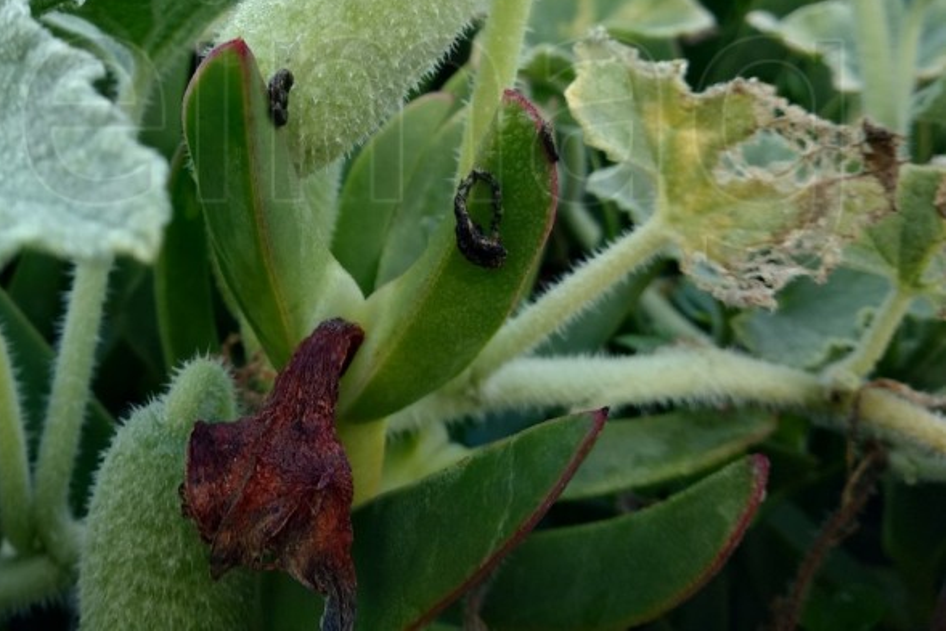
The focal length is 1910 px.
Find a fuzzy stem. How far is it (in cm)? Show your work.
Location: (68, 411)
Endpoints: (52, 556), (90, 264)
Span in pixels = sqrt((90 - 52)^2 + (556 - 264)^2) = 294 px
Actual span ≈ 4.2 cm
Distance from the camera = focal length * actual span / span in pixels = 1910 * 4.2 / 294 = 27.3 cm
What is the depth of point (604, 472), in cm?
27.5
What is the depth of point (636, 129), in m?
0.264
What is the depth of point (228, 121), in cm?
22.8
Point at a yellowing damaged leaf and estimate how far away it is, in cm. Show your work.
Location: (728, 170)
Endpoints: (574, 81), (850, 241)
Span in pixels = sqrt((850 - 574)^2 + (241 - 81)^2) = 319 px
Actual span ≈ 4.3 cm
Distance from the camera = focal length * actual span / span in pixels = 1910 * 4.3 / 319 = 25.7 cm
